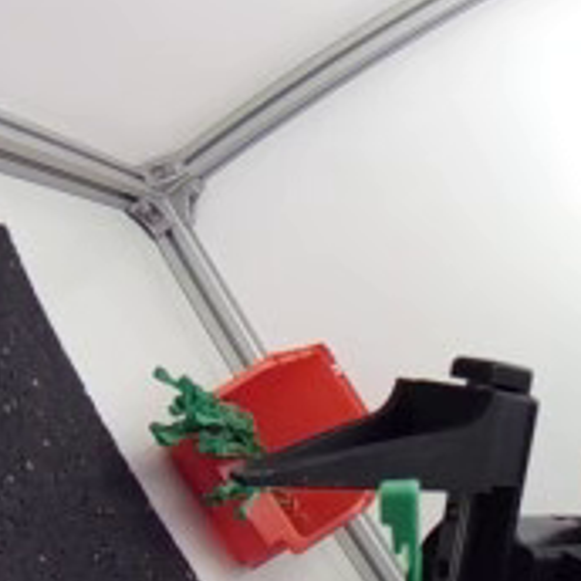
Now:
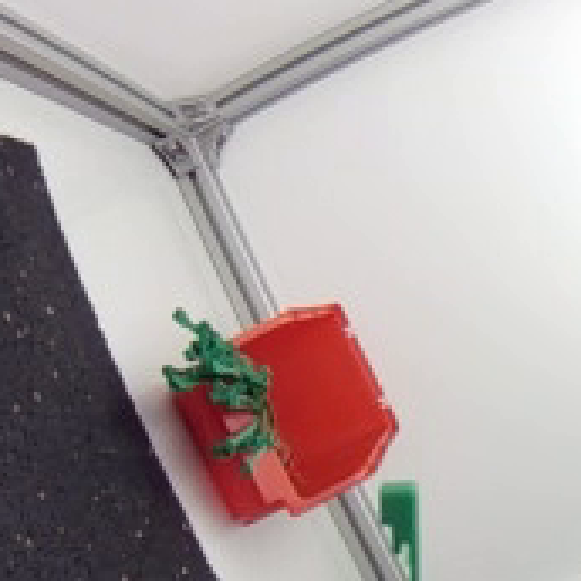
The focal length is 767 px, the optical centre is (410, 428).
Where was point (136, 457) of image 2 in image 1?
[134, 514]
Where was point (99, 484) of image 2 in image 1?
[99, 543]
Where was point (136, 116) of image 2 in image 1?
[107, 184]
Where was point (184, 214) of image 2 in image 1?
[165, 273]
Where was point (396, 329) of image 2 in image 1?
[385, 360]
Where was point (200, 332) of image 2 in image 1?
[182, 387]
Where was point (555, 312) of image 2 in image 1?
[539, 324]
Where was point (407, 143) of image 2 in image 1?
[373, 177]
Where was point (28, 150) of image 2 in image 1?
[0, 230]
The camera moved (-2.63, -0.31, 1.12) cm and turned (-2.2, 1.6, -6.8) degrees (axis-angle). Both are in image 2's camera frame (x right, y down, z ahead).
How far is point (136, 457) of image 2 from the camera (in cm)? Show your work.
Match in image 1: (134, 514)
Lens distortion: too large to triangulate
Depth by eye ≈ 48.6 cm
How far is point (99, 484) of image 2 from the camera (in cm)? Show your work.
Match in image 1: (99, 543)
Lens distortion: too large to triangulate
Depth by eye ≈ 42.8 cm
